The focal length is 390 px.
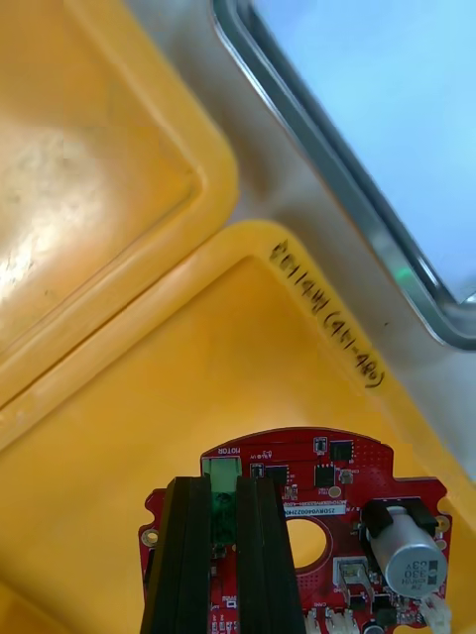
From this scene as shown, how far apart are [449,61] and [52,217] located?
233mm

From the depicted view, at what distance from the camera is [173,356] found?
247 mm

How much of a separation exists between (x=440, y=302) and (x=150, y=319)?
17.8 centimetres

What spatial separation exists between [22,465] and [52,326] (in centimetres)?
15.0

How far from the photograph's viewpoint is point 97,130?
0.680ft

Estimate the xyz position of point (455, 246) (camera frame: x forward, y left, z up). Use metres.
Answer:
(0.233, -0.137, 0.037)

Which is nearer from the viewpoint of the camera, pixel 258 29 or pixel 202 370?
pixel 258 29

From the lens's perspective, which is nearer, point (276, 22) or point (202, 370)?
point (276, 22)

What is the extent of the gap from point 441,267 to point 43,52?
0.250 metres

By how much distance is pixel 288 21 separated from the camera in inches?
7.73

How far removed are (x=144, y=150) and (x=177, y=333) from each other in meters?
0.107

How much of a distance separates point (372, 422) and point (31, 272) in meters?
0.242

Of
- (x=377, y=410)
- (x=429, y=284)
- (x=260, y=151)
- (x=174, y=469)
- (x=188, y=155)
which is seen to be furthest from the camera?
(x=174, y=469)

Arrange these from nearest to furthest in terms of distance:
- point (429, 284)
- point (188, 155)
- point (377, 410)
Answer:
point (188, 155), point (377, 410), point (429, 284)

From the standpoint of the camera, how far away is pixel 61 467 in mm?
265

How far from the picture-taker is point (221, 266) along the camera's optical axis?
0.543 feet

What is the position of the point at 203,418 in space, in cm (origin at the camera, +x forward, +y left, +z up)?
(26.0, 1.7, -7.4)

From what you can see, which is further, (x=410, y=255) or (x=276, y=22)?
(x=410, y=255)

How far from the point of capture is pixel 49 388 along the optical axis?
17.8cm

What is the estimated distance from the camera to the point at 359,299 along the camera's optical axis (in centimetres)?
24.5

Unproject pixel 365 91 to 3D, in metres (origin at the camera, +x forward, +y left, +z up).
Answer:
(0.208, -0.074, 0.116)

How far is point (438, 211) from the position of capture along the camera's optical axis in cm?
22.7

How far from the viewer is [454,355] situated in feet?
0.849
